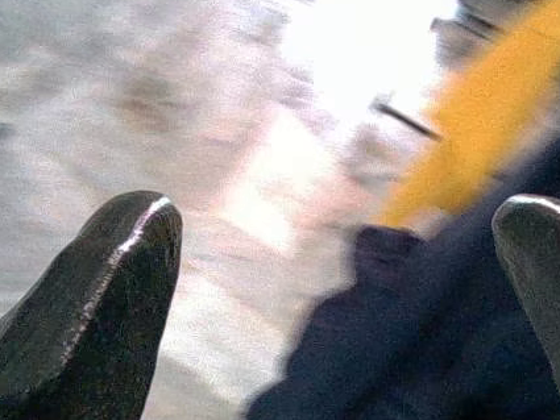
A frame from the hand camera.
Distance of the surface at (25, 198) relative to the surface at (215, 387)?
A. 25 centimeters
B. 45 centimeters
B.
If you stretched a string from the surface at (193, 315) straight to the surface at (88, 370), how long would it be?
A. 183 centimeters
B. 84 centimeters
B.
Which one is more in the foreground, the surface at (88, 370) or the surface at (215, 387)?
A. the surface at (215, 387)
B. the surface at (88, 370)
B.
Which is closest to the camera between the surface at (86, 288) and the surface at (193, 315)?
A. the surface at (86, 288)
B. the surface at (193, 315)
A.
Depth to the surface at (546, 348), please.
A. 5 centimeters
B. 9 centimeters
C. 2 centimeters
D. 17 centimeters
B.
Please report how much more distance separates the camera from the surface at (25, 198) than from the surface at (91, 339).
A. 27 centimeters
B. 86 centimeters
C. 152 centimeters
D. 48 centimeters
B.
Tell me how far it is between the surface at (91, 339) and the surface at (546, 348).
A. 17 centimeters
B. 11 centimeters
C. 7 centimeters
C.
